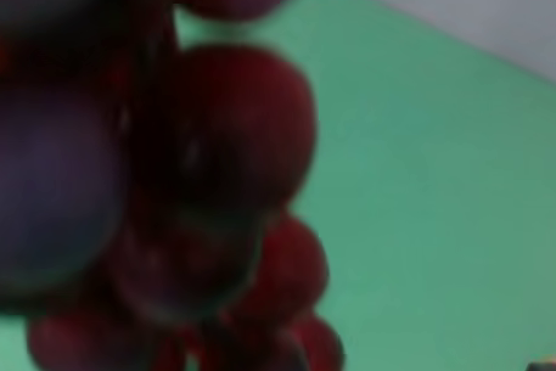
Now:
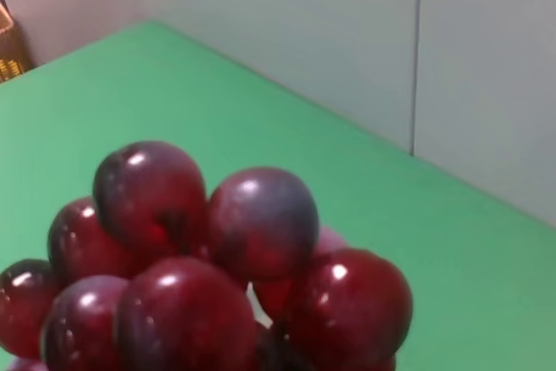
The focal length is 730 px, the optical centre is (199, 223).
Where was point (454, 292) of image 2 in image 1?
[371, 116]
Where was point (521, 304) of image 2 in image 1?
[439, 123]
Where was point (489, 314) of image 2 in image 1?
[406, 135]
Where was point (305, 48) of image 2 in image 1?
out of view
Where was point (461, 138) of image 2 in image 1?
out of view
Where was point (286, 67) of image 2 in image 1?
out of view
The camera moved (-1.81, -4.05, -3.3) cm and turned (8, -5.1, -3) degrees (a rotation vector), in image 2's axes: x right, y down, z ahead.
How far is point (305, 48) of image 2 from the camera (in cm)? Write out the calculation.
In image 1: out of view, so can't triangulate
Estimated depth ≈ 64.4 cm
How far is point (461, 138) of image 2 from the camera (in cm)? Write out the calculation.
In image 1: out of view, so can't triangulate
Estimated depth ≈ 53.4 cm
